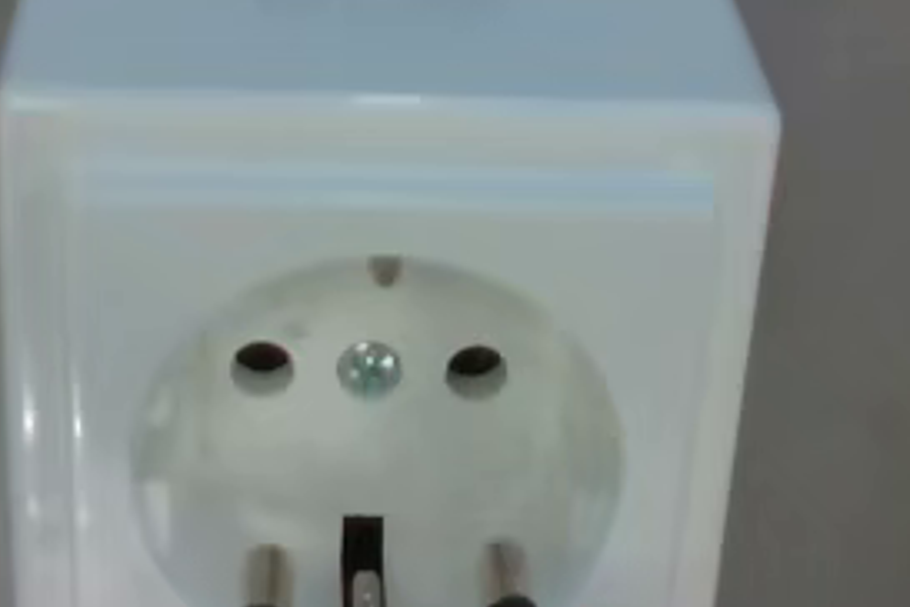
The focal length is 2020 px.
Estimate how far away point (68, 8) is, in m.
0.168
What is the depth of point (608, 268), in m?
0.155
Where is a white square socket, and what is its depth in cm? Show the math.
Pixel: (388, 208)
Endpoints: (5, 315), (749, 323)
Span in the image = √((749 − 5)² + (323 − 315)²) = 744 px
Actual span ≈ 5.8 cm
Depth = focal length × actual span ÷ span in the image = 2020 × 5.8 ÷ 744 = 15.7 cm
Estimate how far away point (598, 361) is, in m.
0.159
